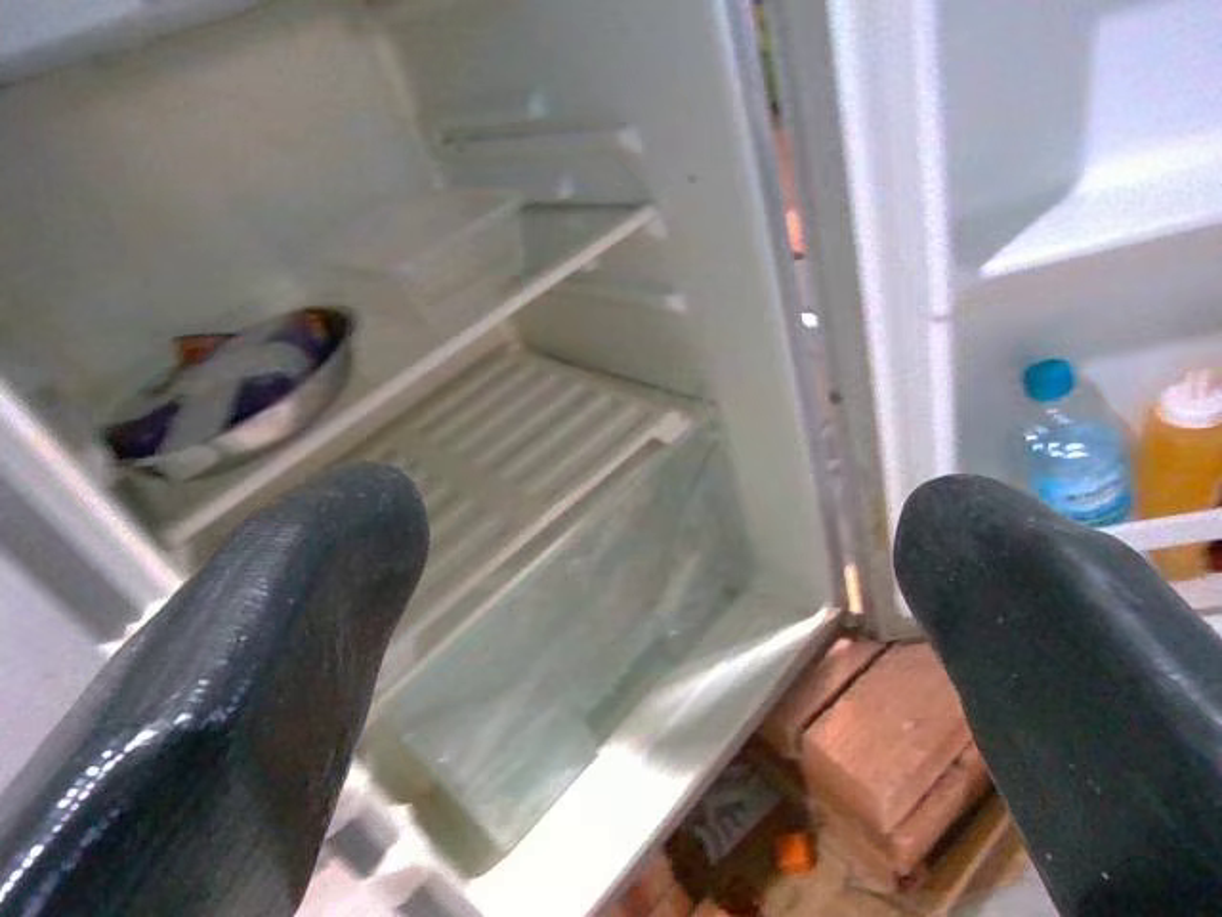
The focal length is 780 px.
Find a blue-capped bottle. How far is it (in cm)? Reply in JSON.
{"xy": [1075, 447], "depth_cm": 53.4}
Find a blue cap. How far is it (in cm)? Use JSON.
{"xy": [1051, 377], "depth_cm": 52.2}
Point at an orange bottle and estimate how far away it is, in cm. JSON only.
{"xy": [1180, 438], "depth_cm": 52.7}
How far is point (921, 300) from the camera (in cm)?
43.7
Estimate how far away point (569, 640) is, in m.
0.638
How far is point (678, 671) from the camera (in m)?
0.744
